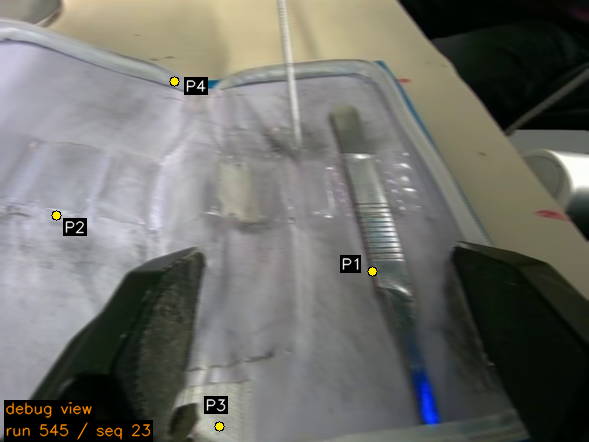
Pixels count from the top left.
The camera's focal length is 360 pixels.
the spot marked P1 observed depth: 0.10 m.
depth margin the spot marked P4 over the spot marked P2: 0.06 m.
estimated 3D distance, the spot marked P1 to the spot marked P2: 0.09 m.
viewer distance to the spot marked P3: 0.08 m.
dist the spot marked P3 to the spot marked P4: 0.14 m.
